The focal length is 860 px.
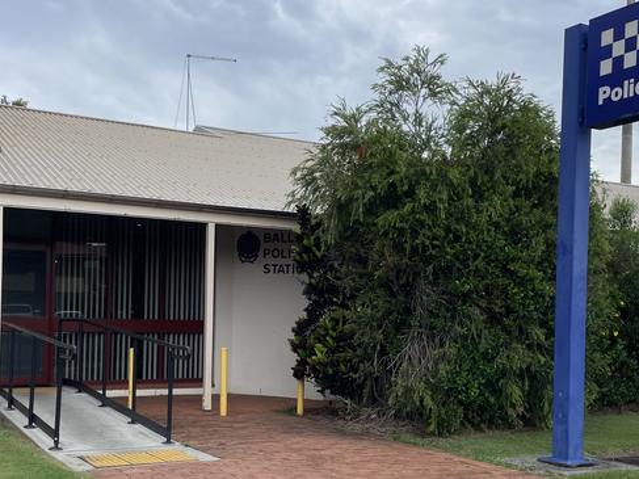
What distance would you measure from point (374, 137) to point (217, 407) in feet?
15.2

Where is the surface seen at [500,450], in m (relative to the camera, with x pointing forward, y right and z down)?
(9.50, 2.00, 2.33)

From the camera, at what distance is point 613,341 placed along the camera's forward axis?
13279mm

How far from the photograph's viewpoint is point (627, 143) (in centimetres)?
2644

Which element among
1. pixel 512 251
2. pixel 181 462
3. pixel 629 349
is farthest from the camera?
pixel 629 349

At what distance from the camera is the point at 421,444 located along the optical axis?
9.90 meters

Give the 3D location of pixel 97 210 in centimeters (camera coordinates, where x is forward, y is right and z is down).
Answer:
(1092, -284, -37)

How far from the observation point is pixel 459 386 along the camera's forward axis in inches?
404

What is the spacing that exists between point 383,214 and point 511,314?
6.52 ft

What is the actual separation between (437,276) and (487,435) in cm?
204

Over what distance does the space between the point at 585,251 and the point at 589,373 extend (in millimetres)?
3055

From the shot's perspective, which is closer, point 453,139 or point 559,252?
point 559,252

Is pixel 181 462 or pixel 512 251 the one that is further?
pixel 512 251

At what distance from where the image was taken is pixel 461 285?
10.4 metres

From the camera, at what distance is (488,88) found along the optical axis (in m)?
10.9

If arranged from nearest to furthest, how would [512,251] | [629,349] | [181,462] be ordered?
[181,462], [512,251], [629,349]

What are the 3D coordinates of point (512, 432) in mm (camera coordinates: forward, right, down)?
(10848, 2428, 2429)

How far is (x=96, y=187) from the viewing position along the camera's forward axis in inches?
439

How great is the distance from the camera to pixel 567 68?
9.05 m

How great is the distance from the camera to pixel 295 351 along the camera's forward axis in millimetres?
11832

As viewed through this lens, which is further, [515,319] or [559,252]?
[515,319]

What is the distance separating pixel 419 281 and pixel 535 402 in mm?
2178

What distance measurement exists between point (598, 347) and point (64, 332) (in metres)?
7.81
